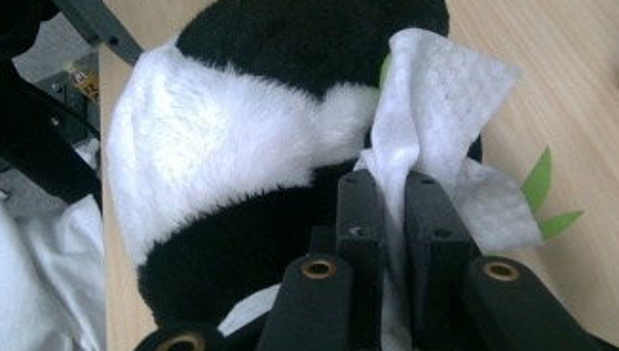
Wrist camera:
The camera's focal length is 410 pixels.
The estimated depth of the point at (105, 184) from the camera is 288mm.
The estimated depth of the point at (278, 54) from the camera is 116mm.
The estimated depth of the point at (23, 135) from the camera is 444mm.
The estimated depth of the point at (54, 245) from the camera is 360mm.
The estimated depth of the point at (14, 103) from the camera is 414mm.
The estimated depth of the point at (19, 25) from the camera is 348mm.
